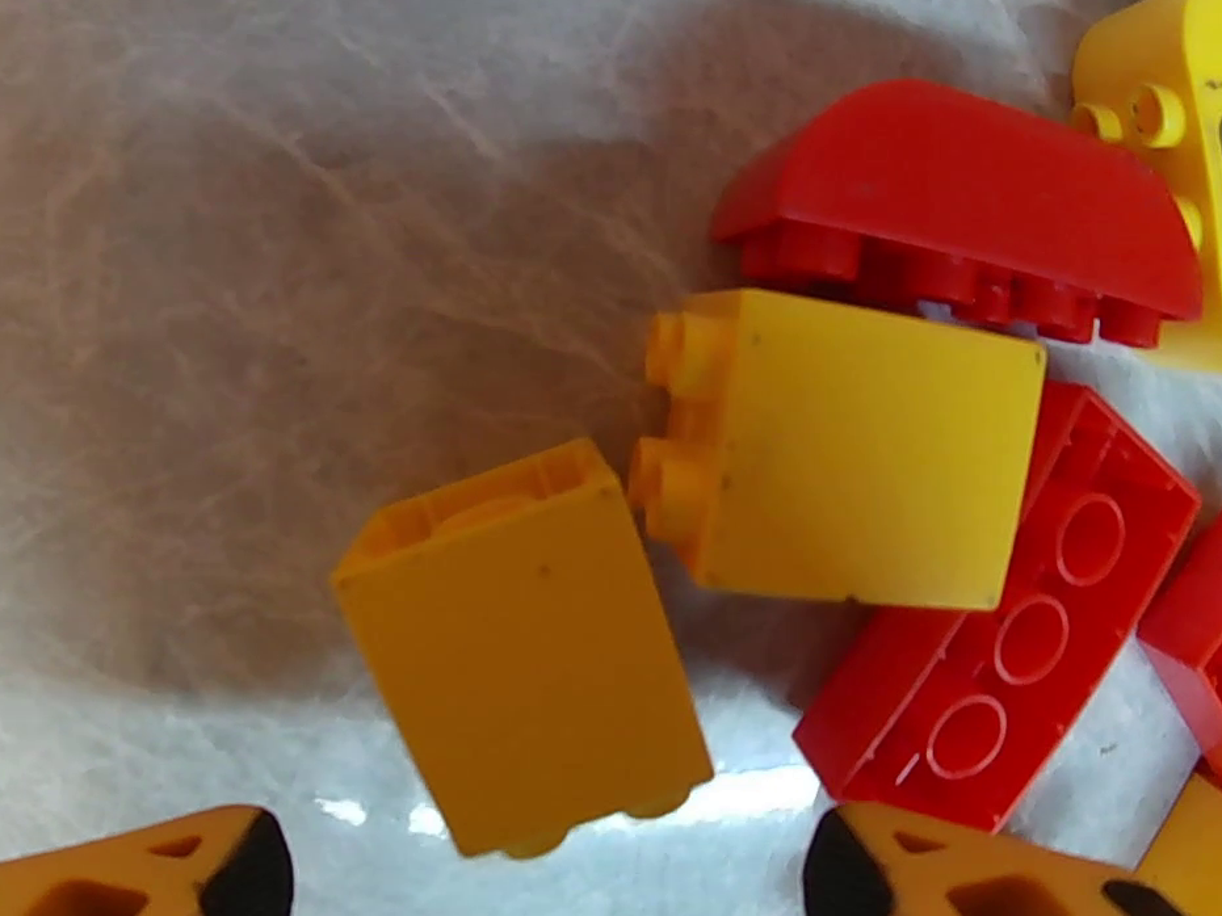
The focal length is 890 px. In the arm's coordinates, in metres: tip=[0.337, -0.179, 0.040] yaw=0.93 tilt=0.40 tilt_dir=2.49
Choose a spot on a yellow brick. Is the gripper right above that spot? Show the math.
Yellow brick: pixel (521, 641)
Spot straight below the gripper: (479, 807)
Error right in the image ≈ 0.004 m
Error up in the image ≈ 0.021 m
Image right, in the arm's axes = (cos(yaw), sin(yaw)) = (cos(0.93), sin(0.93)) = (0.598, 0.802)
Image up, in the arm's axes = (-sin(yaw), cos(yaw)) = (-0.802, 0.598)
Move = error right · image right + error up · image up = 0.004 · (0.598, 0.802) + 0.021 · (-0.802, 0.598) = (-0.014, 0.016) m
Goal = tip + move = (0.337, -0.179) + (-0.014, 0.016) = (0.323, -0.163) m
Distance to move = √((-0.014)² + 0.016²) = 0.021 m
Lined up (within 0.02 m)? 0.021 ≥ 0.02, so no
